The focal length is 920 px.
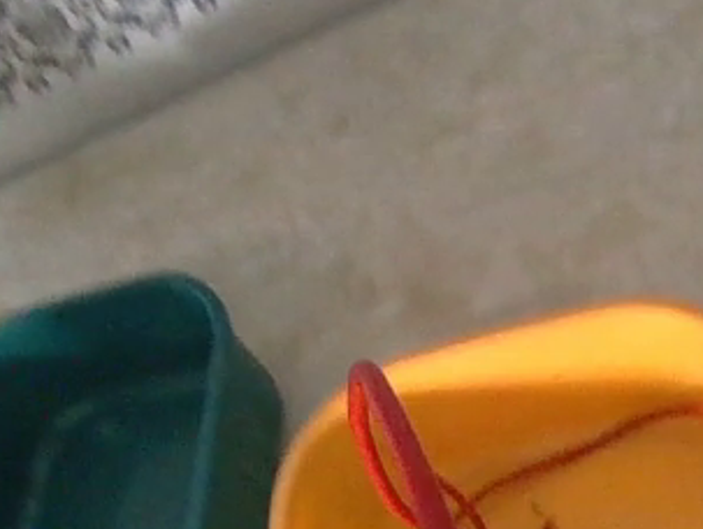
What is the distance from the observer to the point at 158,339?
42.4cm

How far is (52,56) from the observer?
57.6 centimetres

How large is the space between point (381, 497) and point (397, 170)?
188 mm

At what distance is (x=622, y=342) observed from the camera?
11.15 inches

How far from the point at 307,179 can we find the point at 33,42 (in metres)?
0.200

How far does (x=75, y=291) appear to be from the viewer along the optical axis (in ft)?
1.725

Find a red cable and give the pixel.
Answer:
[425,486]

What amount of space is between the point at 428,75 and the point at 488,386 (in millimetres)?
230

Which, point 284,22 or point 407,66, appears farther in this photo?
point 284,22

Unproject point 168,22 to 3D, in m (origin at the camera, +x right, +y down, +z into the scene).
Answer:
(-0.105, -0.140, 0.562)

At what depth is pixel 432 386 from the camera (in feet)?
1.008

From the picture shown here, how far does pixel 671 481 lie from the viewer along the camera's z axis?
29.8 centimetres

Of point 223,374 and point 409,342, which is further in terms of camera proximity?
point 409,342

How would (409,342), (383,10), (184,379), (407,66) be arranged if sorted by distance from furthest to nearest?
(383,10)
(407,66)
(184,379)
(409,342)

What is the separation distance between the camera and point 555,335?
11.29 inches

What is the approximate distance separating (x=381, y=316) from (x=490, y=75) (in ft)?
0.469

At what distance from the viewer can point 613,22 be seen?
44.6 centimetres

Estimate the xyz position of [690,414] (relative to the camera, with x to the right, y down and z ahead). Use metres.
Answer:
(0.115, 0.050, 0.296)
